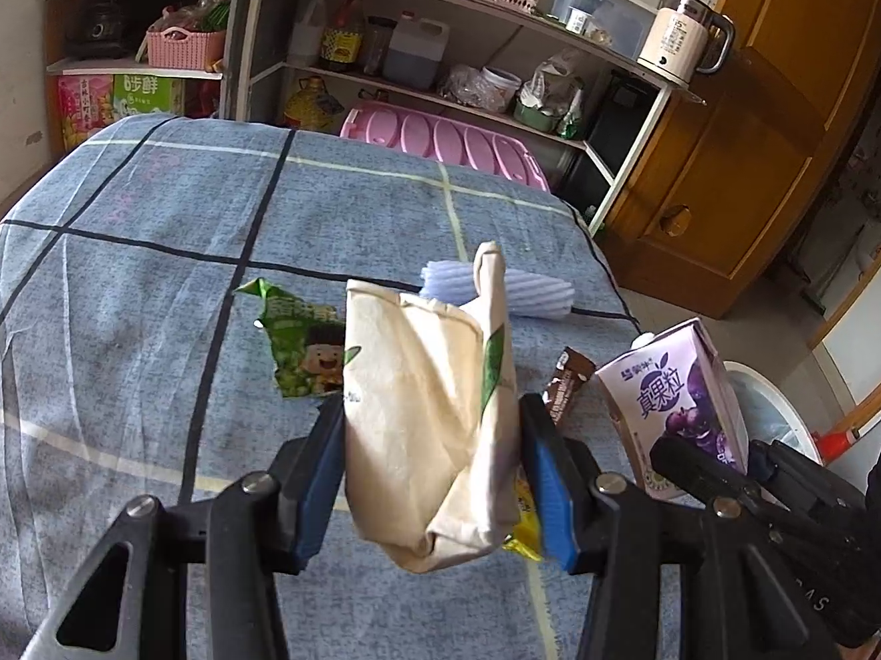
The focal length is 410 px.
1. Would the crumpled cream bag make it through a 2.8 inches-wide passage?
Yes
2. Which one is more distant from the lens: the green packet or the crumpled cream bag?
The green packet
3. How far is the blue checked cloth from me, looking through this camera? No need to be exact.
About 7 inches
